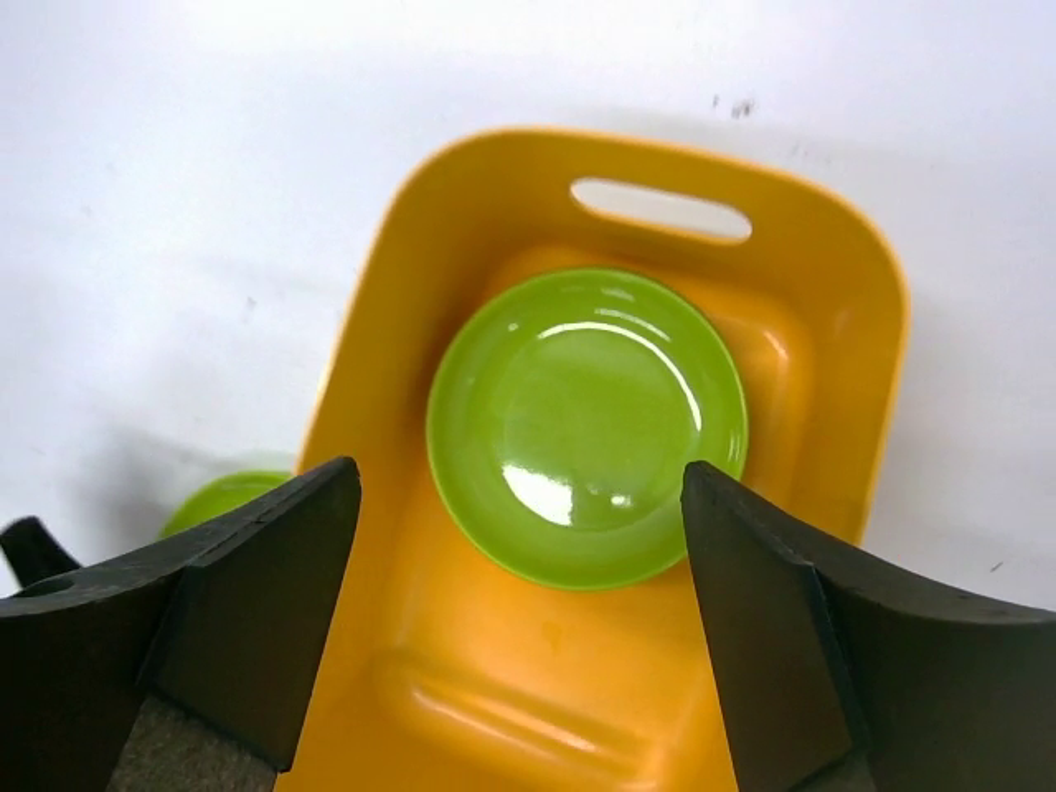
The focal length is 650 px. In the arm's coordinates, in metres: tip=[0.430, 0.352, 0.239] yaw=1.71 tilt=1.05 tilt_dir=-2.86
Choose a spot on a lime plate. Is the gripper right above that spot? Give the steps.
Lime plate: pixel (588, 383)
Going straight down, the gripper lands at: (614, 486)
Error right in the image ≈ -0.012 m
Error up in the image ≈ 0.048 m
Image right, in the arm's axes = (cos(yaw), sin(yaw)) = (cos(1.71), sin(1.71)) = (-0.139, 0.990)
Image up, in the arm's axes = (-sin(yaw), cos(yaw)) = (-0.990, -0.139)
Move = error right × image right + error up × image up = -0.012 × (-0.139, 0.990) + 0.048 × (-0.990, -0.139) = (-0.046, -0.019) m
Goal = tip + move = (0.430, 0.352) + (-0.046, -0.019) = (0.384, 0.333) m
Distance to move = √((-0.046)² + (-0.019)²) = 0.050 m
Lined up (within 0.02 m)? 0.050 ≥ 0.02, so no
